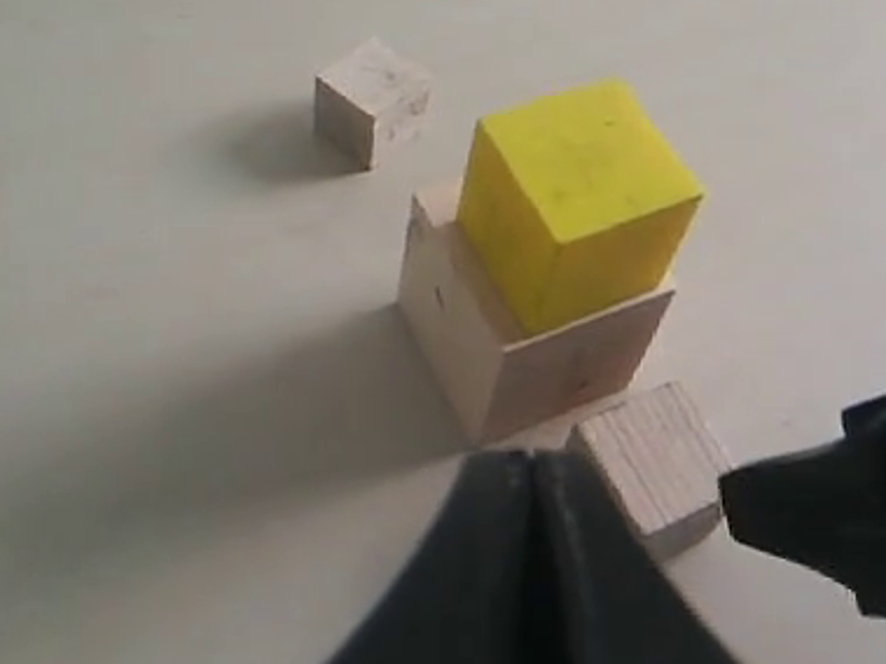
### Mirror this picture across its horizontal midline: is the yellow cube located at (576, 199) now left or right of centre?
right

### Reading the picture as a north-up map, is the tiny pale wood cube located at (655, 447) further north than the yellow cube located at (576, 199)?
no

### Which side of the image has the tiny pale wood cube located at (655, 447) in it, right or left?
right

